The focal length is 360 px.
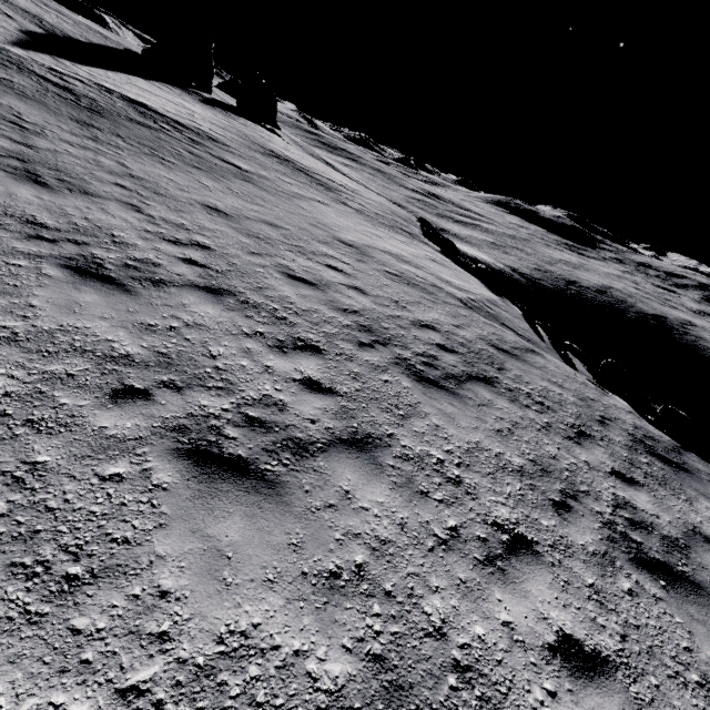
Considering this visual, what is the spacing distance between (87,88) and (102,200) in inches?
562

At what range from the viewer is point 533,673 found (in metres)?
3.08

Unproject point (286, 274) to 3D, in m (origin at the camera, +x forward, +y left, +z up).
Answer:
(8.60, 1.65, 1.95)

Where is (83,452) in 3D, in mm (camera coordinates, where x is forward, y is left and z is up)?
(3254, 2486, -890)

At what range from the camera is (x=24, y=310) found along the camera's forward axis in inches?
175

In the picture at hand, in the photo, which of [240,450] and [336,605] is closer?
[336,605]

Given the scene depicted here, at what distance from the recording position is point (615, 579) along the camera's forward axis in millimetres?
4312

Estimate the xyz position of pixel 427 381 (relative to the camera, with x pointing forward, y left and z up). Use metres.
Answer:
(6.73, -1.38, -0.49)

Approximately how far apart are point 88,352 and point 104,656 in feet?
10.6

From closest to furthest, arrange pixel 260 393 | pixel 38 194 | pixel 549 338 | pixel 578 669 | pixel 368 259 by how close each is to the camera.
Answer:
pixel 578 669, pixel 260 393, pixel 38 194, pixel 368 259, pixel 549 338

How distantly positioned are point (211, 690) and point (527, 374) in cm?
864

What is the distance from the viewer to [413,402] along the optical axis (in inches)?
234

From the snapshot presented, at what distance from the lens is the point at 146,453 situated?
3.47m

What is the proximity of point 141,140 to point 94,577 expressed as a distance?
52.8 ft

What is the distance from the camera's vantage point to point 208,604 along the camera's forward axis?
2652mm

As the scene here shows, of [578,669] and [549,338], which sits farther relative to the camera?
[549,338]

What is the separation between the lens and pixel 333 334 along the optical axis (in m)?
6.91

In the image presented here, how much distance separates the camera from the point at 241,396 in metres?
4.58

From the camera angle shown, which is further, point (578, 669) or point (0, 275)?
point (0, 275)

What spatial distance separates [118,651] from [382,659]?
6.09 ft

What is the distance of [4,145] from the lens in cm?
838

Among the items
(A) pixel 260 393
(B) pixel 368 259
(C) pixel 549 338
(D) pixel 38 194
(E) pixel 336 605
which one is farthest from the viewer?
(C) pixel 549 338

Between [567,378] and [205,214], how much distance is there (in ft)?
36.2
